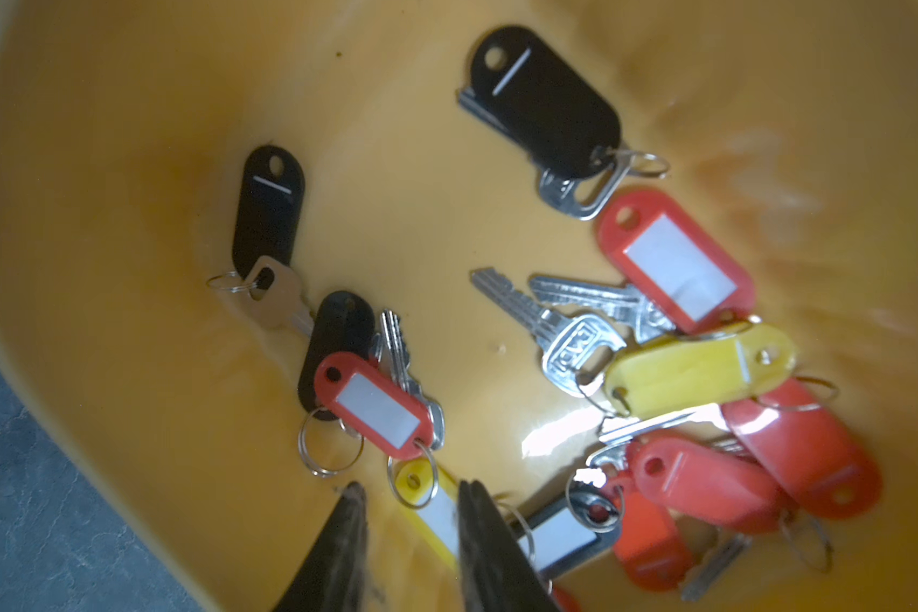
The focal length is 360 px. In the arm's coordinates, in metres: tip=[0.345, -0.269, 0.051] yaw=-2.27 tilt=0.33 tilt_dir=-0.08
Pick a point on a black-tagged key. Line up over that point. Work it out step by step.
Black-tagged key: pixel (273, 177)
Where the gripper would land: (432, 419)
Gap right in the image: about -0.056 m
Gap up in the image: about 0.080 m
Image right, in the arm's axes = (cos(yaw), sin(yaw)) = (cos(-2.27), sin(-2.27)) = (-0.644, -0.765)
Image up, in the arm's axes = (-sin(yaw), cos(yaw)) = (0.765, -0.644)
Move = gap right * image right + gap up * image up = -0.056 * (-0.644, -0.765) + 0.080 * (0.765, -0.644) = (0.097, -0.009) m
Target = tip + move = (0.345, -0.269) + (0.097, -0.009) = (0.442, -0.278) m
Distance to move = sqrt(0.097^2 + (-0.009)^2) = 0.097 m
Already lined up (within 0.02 m)? 0.097 >= 0.02, so no
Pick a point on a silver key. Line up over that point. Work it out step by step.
Silver key: pixel (568, 339)
Where the gripper would land: (432, 419)
Gap right in the image: about 0.045 m
Gap up in the image: about 0.030 m
Image right, in the arm's axes = (cos(yaw), sin(yaw)) = (cos(-2.27), sin(-2.27)) = (-0.644, -0.765)
Image up, in the arm's axes = (-sin(yaw), cos(yaw)) = (0.765, -0.644)
Move = gap right * image right + gap up * image up = 0.045 * (-0.644, -0.765) + 0.030 * (0.765, -0.644) = (-0.006, -0.054) m
Target = tip + move = (0.345, -0.269) + (-0.006, -0.054) = (0.339, -0.323) m
Distance to move = sqrt((-0.006)^2 + (-0.054)^2) = 0.054 m
Already lined up (within 0.02 m)? 0.054 >= 0.02, so no
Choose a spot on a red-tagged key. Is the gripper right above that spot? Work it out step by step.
Red-tagged key: pixel (658, 247)
Where the gripper would land: (432, 419)
Gap right in the image: about 0.067 m
Gap up in the image: about 0.059 m
Image right, in the arm's axes = (cos(yaw), sin(yaw)) = (cos(-2.27), sin(-2.27)) = (-0.644, -0.765)
Image up, in the arm's axes = (-sin(yaw), cos(yaw)) = (0.765, -0.644)
Move = gap right * image right + gap up * image up = 0.067 * (-0.644, -0.765) + 0.059 * (0.765, -0.644) = (0.002, -0.089) m
Target = tip + move = (0.345, -0.269) + (0.002, -0.089) = (0.347, -0.358) m
Distance to move = sqrt(0.002^2 + (-0.089)^2) = 0.089 m
Lined up (within 0.02 m)? 0.089 >= 0.02, so no
